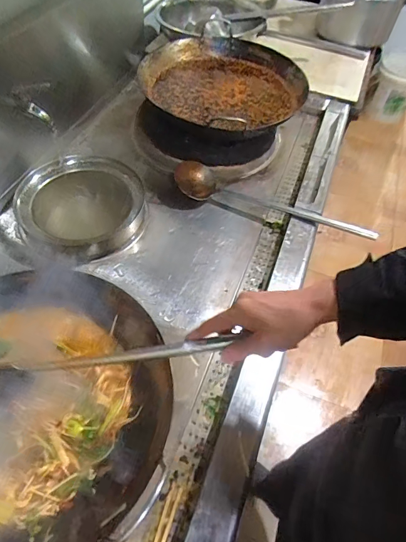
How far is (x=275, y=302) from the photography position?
1.432 feet

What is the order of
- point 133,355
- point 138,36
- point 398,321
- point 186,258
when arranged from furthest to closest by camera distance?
point 138,36
point 186,258
point 133,355
point 398,321

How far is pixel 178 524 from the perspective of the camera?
59.0 cm

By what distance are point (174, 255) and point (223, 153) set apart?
14.39 inches

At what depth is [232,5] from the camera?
4.370 feet

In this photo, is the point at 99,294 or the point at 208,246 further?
the point at 208,246

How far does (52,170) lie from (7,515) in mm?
734

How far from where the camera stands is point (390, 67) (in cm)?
237.3

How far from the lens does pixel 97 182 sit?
0.967 meters

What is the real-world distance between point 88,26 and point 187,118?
0.707 meters

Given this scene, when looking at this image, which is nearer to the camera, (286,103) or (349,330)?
(349,330)

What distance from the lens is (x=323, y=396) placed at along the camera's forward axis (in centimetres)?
146.8

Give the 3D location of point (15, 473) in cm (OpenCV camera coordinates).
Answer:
(-26.8, 28.9, 53.3)

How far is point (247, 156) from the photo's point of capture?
1.094 m

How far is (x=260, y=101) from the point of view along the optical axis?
1.035m

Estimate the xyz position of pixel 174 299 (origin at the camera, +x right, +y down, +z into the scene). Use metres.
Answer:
(-0.063, 0.061, 0.818)

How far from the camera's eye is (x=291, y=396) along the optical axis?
1486mm

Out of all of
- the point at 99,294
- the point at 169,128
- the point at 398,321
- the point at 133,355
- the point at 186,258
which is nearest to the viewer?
the point at 398,321

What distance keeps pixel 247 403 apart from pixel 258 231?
0.442 meters

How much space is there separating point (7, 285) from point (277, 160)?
0.816m

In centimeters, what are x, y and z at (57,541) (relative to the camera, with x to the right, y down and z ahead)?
(-17.0, 31.5, 44.1)

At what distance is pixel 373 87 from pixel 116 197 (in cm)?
210.8

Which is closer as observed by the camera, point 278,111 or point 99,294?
point 99,294
